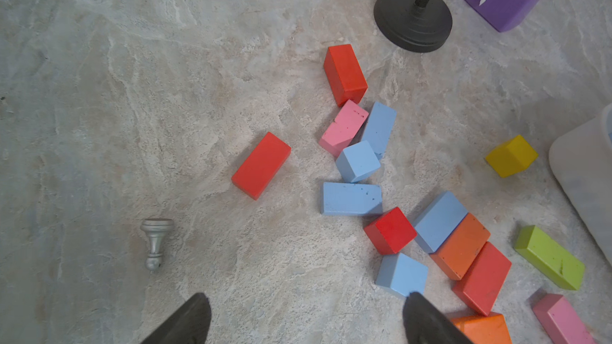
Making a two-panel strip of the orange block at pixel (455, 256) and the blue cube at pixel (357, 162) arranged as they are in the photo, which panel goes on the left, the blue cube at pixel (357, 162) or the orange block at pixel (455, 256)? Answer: the blue cube
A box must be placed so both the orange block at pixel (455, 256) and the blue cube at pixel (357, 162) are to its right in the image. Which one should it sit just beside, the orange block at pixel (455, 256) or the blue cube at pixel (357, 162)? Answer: the blue cube
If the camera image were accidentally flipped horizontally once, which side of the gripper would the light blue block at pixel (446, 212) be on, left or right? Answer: left
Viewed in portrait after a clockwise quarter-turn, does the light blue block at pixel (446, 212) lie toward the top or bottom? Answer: bottom
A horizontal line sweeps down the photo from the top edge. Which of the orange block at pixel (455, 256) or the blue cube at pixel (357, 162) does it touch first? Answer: the blue cube
